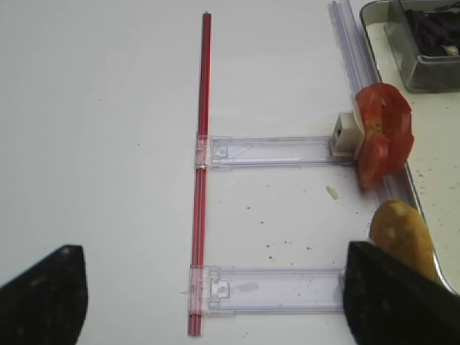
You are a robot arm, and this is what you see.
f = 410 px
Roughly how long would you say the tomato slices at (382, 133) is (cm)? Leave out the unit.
8.4
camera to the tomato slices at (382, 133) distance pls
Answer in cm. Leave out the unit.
34.4
